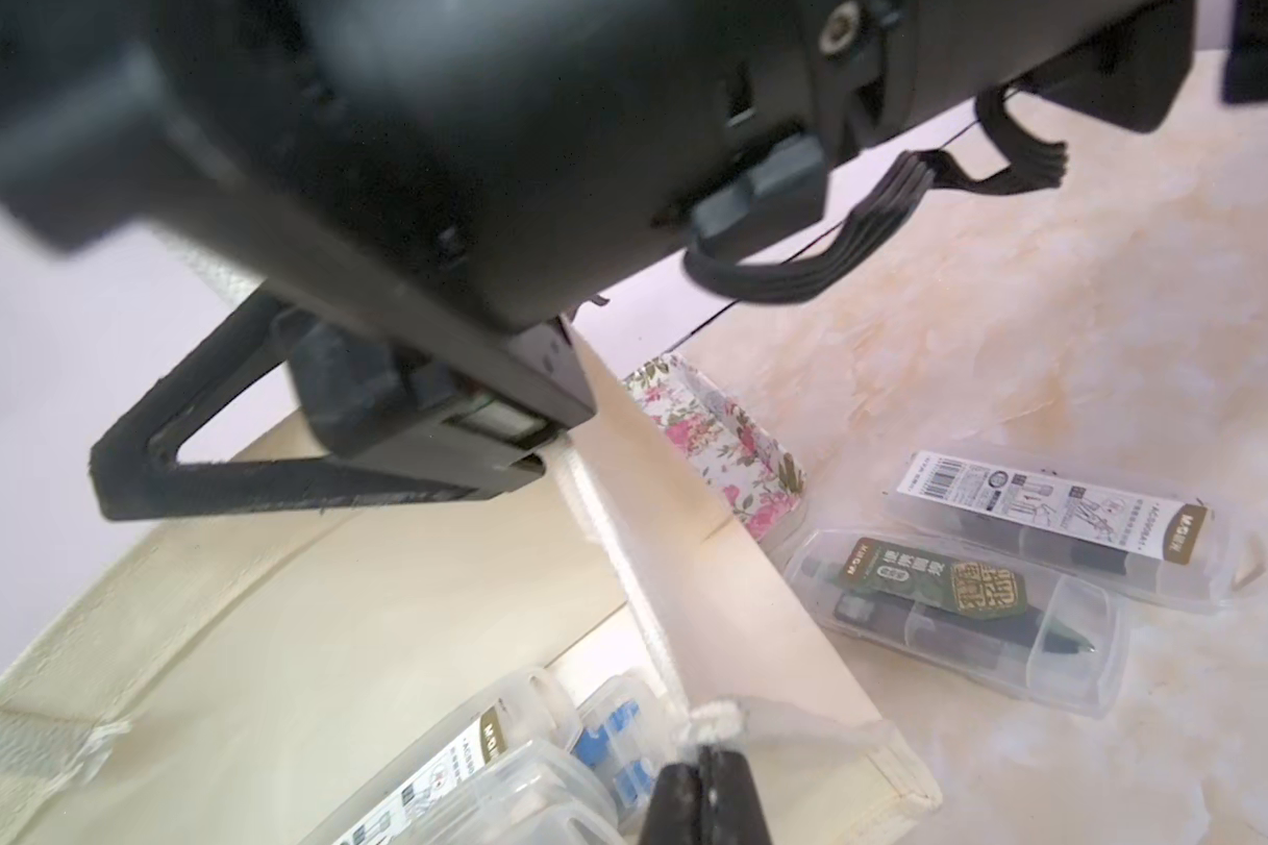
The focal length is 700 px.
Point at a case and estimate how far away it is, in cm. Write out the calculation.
Location: (978, 612)
Edge pixels: (940, 664), (980, 547)
Span in the image = √((980 − 940)² + (664 − 547)²) = 124 px
True span ≈ 4.3 cm
Depth = focal length × true span ÷ span in the image = 700 × 4.3 ÷ 124 = 24.3 cm
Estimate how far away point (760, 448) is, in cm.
38.5
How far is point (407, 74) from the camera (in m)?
0.065
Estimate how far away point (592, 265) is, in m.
0.083
